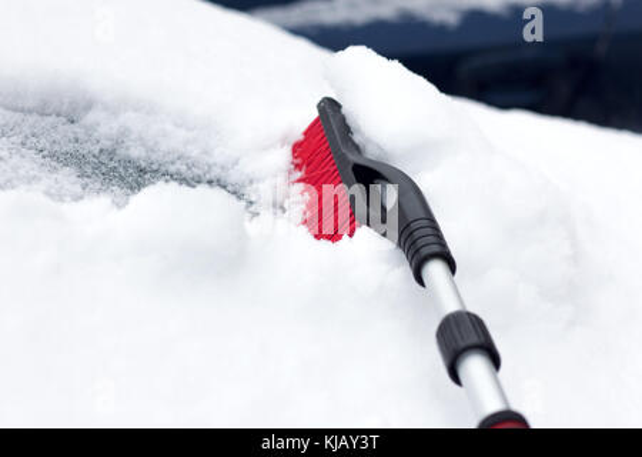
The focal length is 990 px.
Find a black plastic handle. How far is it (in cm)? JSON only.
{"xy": [375, 172], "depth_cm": 129.4}
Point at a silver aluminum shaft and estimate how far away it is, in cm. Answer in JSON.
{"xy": [470, 360], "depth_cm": 107.1}
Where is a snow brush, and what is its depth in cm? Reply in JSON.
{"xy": [413, 232], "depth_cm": 118.0}
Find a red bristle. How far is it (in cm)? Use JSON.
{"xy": [317, 179], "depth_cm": 138.0}
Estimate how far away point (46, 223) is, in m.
1.16
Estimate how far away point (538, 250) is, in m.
1.21
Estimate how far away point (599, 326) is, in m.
1.21
